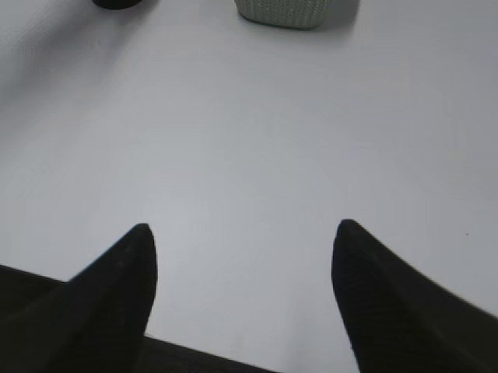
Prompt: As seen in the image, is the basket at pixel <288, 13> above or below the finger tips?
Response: above

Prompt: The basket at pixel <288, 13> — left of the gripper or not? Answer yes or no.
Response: no

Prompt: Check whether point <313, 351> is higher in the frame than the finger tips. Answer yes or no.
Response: no

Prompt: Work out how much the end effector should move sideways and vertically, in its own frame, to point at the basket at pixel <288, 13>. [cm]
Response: right: 5.9 centimeters / up: 5.6 centimeters

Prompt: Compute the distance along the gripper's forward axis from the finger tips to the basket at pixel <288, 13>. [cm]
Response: 41.2 centimeters

